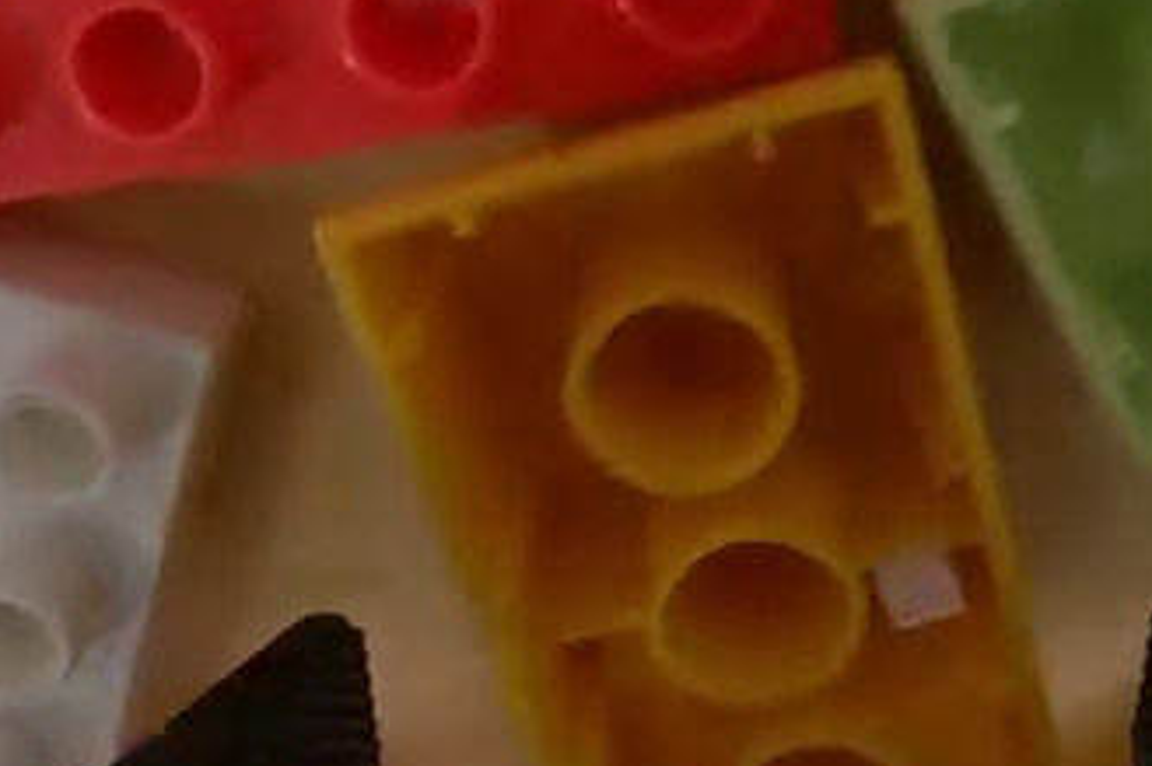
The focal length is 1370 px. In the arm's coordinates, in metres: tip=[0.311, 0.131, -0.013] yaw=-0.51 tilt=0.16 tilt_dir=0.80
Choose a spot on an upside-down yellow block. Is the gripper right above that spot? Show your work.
Upside-down yellow block: at (800, 610)
Going straight down, the gripper lands at: (761, 683)
Gap right in the image ~ 0.002 m
Gap up in the image ~ 0.008 m
Image right, in the arm's axes = (cos(yaw), sin(yaw)) = (cos(-0.51), sin(-0.51)) = (0.873, -0.488)
Image up, in the arm's axes = (-sin(yaw), cos(yaw)) = (0.488, 0.873)
Move = gap right * image right + gap up * image up = 0.002 * (0.873, -0.488) + 0.008 * (0.488, 0.873) = (0.006, 0.006) m
Target = tip + move = (0.311, 0.131) + (0.006, 0.006) = (0.317, 0.137) m
Length of the move = sqrt(0.006**2 + 0.006**2) = 0.008 m
Lined up (within 0.02 m)? 0.008 < 0.02, so yes
